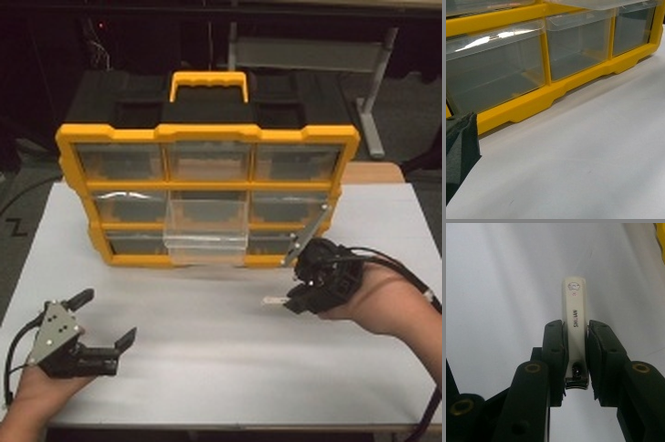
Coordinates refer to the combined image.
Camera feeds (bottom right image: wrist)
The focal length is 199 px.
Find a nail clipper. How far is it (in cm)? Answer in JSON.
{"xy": [575, 332], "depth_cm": 9.8}
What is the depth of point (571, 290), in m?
0.101
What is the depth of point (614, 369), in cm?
7.6
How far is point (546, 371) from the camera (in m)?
0.070
